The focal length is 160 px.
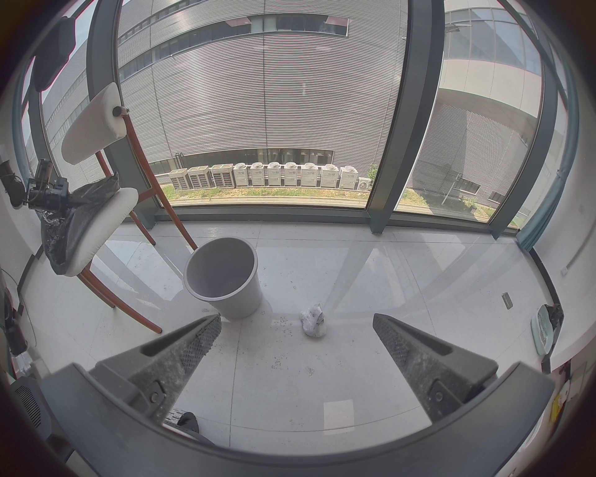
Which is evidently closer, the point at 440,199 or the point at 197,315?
the point at 197,315

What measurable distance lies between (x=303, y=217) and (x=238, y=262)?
45.7 cm

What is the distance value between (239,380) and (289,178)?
0.869m

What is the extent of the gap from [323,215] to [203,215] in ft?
2.238

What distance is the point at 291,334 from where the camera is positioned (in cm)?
48.8

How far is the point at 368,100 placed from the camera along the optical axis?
51.9 cm

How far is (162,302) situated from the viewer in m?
0.524

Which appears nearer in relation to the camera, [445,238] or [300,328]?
[300,328]

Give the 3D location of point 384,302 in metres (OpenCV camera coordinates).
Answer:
(0.346, 0.256, 0.567)

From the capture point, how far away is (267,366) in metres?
0.413

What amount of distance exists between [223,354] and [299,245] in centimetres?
54.6

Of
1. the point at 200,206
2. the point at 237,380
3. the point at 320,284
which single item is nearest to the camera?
the point at 237,380

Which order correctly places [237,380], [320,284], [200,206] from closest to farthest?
[237,380] → [320,284] → [200,206]

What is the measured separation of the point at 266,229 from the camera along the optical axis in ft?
2.713

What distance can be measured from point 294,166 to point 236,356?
2.703 feet

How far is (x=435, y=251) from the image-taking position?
739 millimetres

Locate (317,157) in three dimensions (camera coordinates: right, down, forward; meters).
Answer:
(0.097, -0.387, 0.719)

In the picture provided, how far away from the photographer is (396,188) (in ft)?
2.013

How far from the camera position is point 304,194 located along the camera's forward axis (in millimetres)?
867

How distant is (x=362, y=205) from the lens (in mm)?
891

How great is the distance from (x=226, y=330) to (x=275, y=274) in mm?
286

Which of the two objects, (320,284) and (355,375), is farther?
(320,284)

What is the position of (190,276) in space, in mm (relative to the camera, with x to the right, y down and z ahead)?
(-299, 105, 389)
